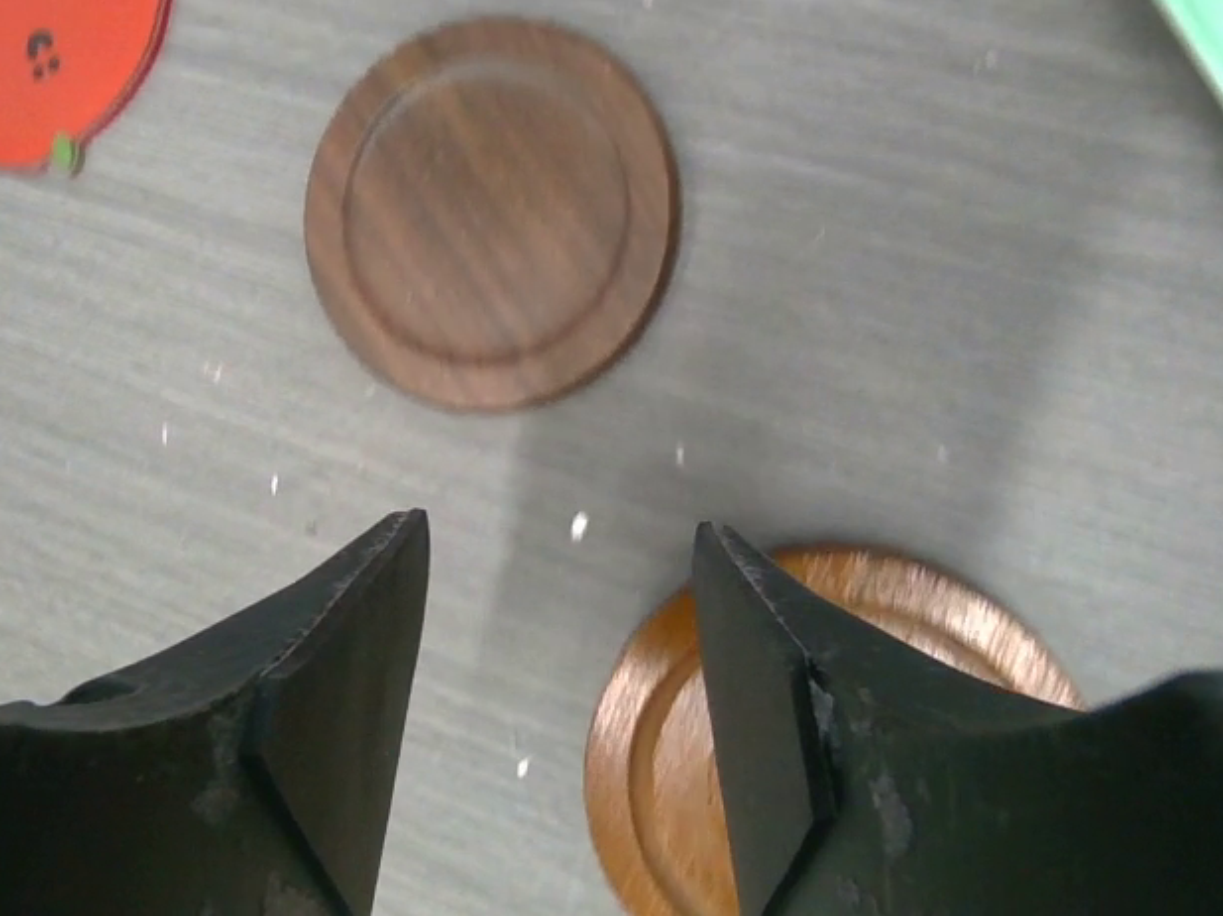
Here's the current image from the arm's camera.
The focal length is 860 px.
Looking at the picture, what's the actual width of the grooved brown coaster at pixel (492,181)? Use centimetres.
8.9
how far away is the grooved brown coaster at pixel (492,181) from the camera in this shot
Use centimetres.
19.5
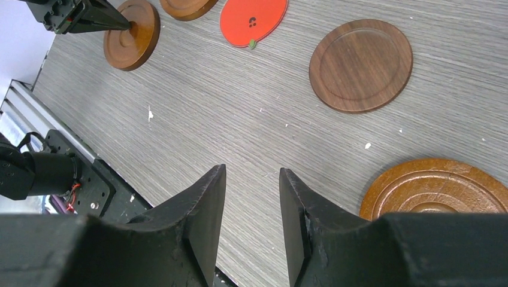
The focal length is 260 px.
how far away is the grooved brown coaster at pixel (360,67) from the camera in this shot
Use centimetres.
23.7
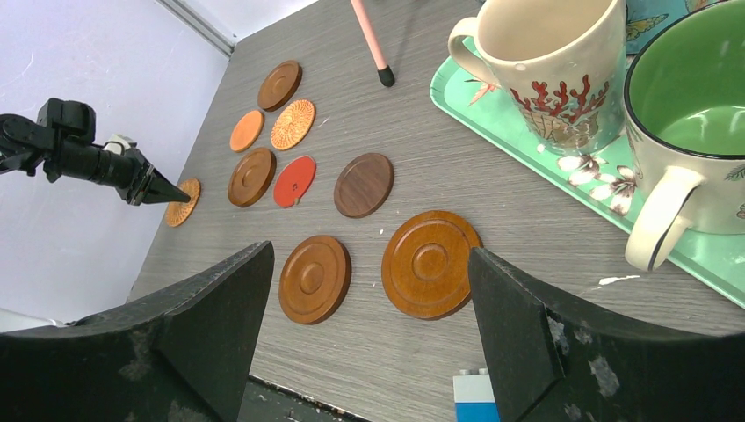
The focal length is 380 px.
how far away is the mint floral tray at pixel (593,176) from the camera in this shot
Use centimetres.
32.3
